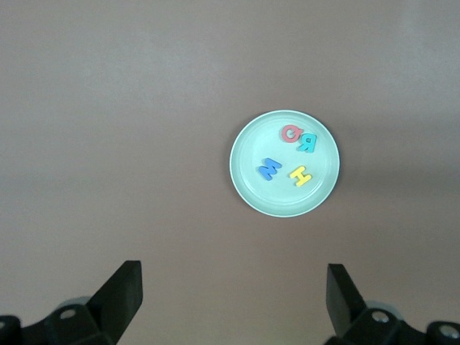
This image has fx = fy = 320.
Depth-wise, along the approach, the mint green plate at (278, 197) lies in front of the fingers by 43.9 cm.
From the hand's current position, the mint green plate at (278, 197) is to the right.
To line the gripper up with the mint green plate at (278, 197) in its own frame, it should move 5.5 cm to the right and 4.8 cm down.
